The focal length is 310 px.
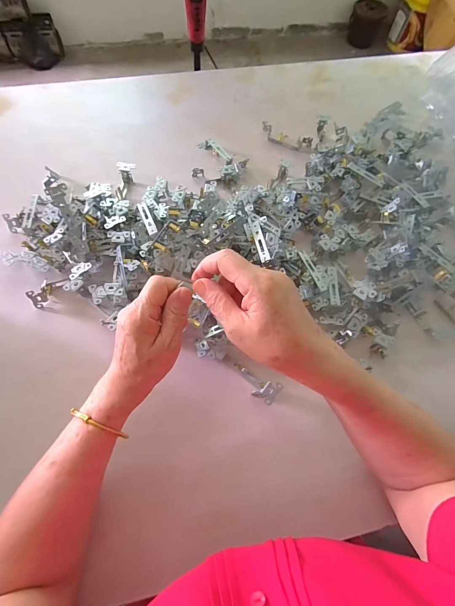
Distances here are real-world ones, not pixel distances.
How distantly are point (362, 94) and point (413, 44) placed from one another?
2.109 m

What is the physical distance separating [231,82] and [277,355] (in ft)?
2.336

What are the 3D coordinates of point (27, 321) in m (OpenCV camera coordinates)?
(-0.307, 0.029, 0.472)

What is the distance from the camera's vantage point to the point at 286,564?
0.822 ft

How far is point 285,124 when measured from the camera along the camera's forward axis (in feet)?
2.071

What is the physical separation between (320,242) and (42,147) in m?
0.557

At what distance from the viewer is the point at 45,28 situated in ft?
6.116

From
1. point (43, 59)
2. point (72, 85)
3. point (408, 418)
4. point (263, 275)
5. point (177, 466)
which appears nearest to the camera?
point (263, 275)

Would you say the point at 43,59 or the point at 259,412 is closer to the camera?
the point at 259,412

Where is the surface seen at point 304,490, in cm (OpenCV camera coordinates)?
(9.8, 23.9, 39.3)

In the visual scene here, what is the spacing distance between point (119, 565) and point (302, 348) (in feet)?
1.071

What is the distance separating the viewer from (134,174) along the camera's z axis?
0.559 m

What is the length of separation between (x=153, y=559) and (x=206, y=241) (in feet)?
1.318

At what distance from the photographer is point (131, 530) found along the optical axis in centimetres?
36.4

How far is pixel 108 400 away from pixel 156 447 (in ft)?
0.444

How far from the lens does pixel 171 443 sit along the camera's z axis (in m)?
0.410

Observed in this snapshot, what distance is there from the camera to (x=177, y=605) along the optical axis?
241mm

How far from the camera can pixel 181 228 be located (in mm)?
465

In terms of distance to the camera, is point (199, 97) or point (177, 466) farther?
point (199, 97)

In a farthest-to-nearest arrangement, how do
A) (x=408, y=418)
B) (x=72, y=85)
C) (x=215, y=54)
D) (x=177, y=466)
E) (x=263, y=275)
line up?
(x=215, y=54) > (x=72, y=85) > (x=177, y=466) > (x=408, y=418) > (x=263, y=275)

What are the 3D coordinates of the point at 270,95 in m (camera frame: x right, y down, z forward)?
(0.095, -0.462, 0.685)

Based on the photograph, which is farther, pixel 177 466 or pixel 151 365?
pixel 177 466

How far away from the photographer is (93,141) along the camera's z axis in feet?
1.995
